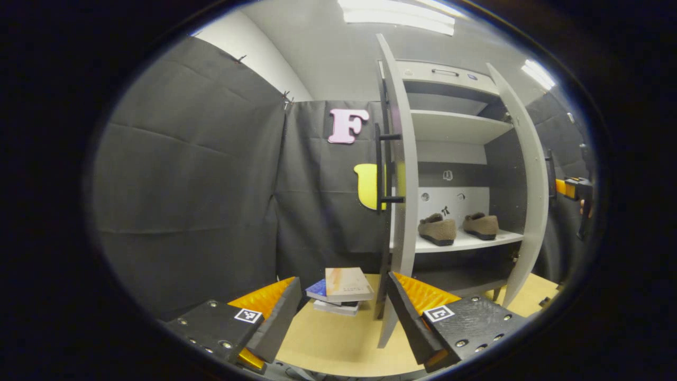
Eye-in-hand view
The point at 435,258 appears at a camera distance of 670 millimetres.
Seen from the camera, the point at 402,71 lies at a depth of 435 millimetres.
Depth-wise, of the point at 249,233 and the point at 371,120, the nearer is the point at 249,233.
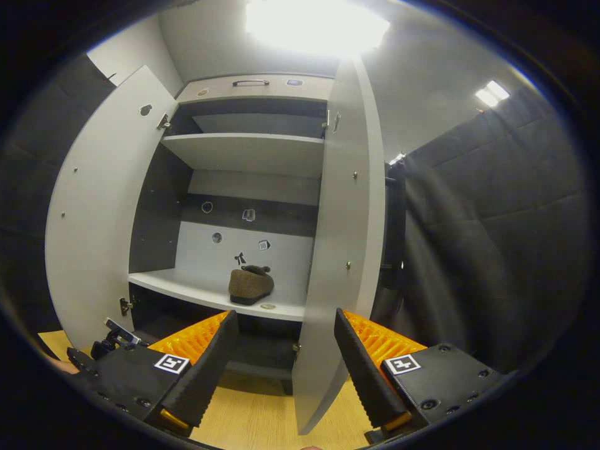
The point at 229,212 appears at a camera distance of 675 millimetres.
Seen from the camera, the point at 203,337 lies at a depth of 94 millimetres.
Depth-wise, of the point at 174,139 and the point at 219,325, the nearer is the point at 219,325.
